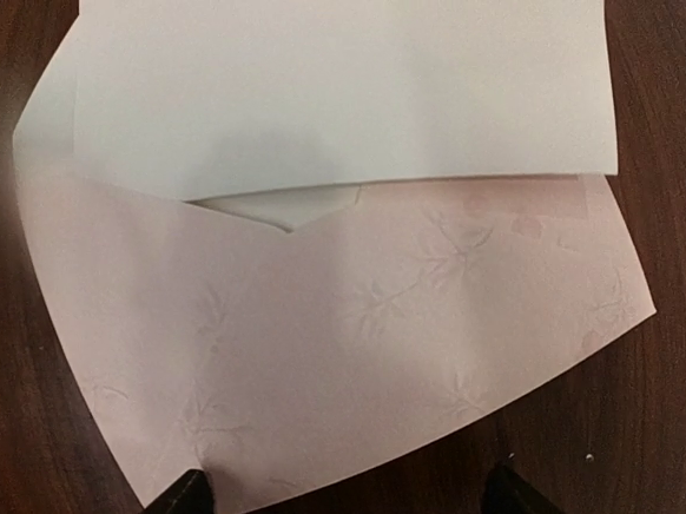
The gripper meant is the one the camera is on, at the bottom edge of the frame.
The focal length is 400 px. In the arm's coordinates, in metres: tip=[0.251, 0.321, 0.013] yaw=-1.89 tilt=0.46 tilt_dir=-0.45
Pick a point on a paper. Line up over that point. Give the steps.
Paper: pixel (282, 362)
Where the gripper would land: (347, 489)
Error right in the image ≈ -0.016 m
Error up in the image ≈ 0.035 m
Image right, in the arm's axes = (cos(yaw), sin(yaw)) = (cos(-1.89), sin(-1.89)) = (-0.314, -0.949)
Image up, in the arm's axes = (-sin(yaw), cos(yaw)) = (0.949, -0.314)
Move = error right · image right + error up · image up = -0.016 · (-0.314, -0.949) + 0.035 · (0.949, -0.314) = (0.038, 0.004) m
New position = tip + move = (0.251, 0.321) + (0.038, 0.004) = (0.289, 0.325) m
Length of the move = √(0.038² + 0.004²) = 0.038 m
Lined up before moving (within 0.02 m)? 0.038 ≥ 0.02, so no
